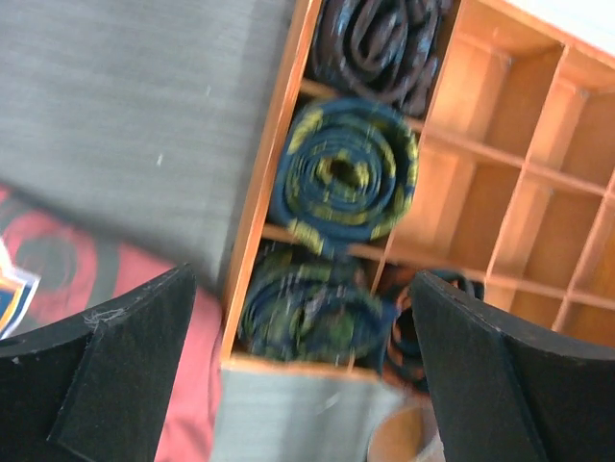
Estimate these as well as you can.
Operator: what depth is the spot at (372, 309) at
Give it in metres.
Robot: The distance from the camera to the spot at (372, 309) is 0.215 metres.
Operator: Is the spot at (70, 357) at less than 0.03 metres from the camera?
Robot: Nope
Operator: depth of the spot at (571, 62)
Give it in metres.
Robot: Looking through the camera, the spot at (571, 62) is about 0.276 metres away.
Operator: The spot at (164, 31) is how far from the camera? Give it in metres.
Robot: The camera is separated from the spot at (164, 31) by 0.226 metres.
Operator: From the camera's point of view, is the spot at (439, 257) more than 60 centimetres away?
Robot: Nope
